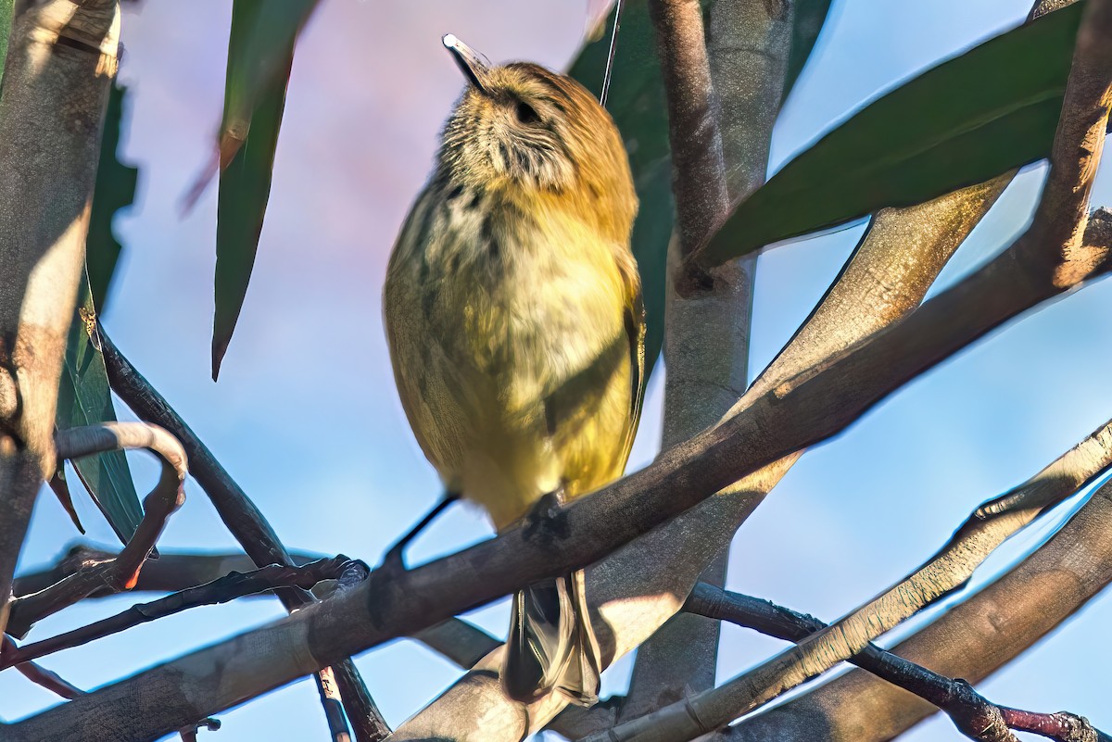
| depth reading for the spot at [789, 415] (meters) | 0.15 |
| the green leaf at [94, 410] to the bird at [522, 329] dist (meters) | 0.06 |
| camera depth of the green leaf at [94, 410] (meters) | 0.21 |
